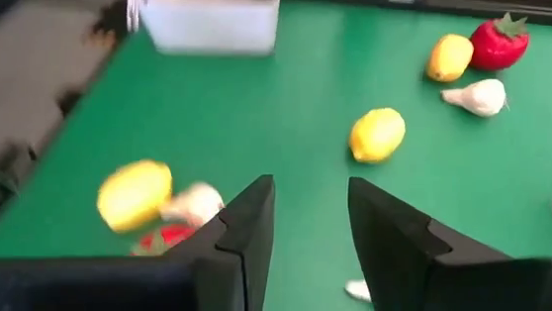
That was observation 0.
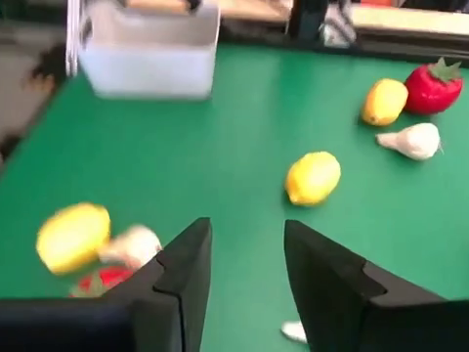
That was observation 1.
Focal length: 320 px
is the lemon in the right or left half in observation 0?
right
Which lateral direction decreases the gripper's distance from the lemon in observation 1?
right
